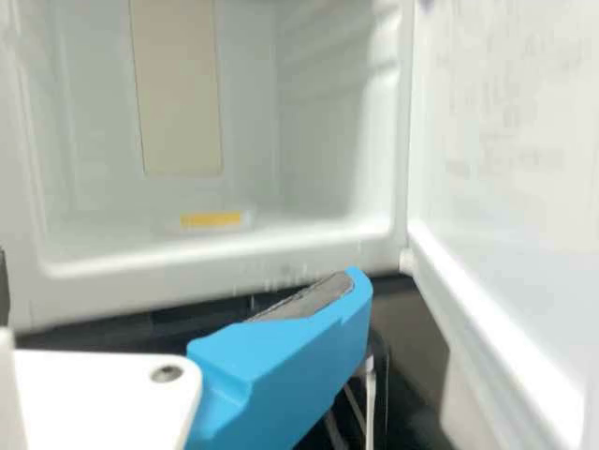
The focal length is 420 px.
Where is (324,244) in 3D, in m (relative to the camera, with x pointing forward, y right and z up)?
(0.338, 0.020, -0.016)

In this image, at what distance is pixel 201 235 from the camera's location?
33.5 centimetres

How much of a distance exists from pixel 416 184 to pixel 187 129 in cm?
30.5

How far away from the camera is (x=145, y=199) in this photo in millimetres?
524

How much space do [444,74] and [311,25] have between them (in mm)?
205

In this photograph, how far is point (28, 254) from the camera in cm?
25.7

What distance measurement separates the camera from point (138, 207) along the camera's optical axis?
52.3 centimetres

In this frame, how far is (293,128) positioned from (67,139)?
261 millimetres

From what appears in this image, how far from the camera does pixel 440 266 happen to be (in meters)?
0.303

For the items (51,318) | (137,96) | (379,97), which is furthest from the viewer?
(137,96)

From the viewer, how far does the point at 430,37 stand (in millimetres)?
322

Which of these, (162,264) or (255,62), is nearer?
(162,264)

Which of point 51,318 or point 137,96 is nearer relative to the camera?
point 51,318

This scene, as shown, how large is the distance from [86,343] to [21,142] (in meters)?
0.127

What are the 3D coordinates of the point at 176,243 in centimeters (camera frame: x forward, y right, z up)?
(32.0, -9.3, -1.4)

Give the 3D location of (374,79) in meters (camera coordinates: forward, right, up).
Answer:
(0.369, 0.066, 0.127)

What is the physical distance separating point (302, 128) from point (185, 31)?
7.12 inches

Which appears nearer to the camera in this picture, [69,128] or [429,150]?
[429,150]

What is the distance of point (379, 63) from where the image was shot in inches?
14.26

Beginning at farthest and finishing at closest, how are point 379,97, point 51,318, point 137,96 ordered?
point 137,96, point 379,97, point 51,318

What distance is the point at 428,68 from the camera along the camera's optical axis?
1.076 ft

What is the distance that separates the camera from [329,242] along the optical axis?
1.117ft

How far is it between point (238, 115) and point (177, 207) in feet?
0.461
